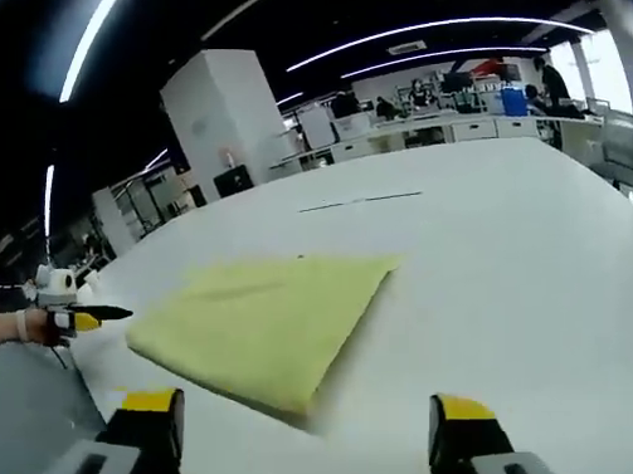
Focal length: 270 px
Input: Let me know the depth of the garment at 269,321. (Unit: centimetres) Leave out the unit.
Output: 27.3
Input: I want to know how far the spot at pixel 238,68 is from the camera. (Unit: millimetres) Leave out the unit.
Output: 2815
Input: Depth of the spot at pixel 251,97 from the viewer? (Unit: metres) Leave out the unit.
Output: 2.978
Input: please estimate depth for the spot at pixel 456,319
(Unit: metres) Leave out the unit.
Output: 0.191
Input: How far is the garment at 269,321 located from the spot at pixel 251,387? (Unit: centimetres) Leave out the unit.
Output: 9.0
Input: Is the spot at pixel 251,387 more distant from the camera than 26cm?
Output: nope
